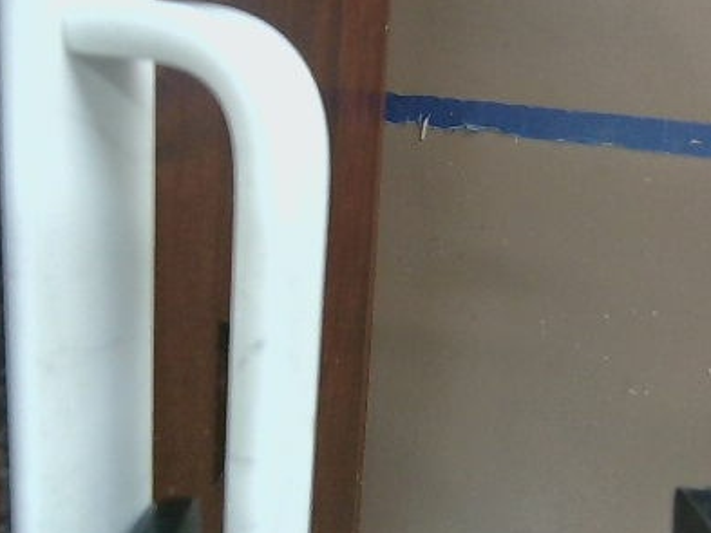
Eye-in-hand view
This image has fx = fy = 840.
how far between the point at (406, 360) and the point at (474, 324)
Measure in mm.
~27 mm

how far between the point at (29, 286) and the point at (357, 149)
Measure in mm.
~145 mm

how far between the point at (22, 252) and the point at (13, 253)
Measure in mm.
~1 mm

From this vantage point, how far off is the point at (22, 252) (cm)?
11 cm, roughly.

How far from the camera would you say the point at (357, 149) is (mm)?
It's 242 mm away.

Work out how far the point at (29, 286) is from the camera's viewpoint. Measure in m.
Looks like 0.11 m.

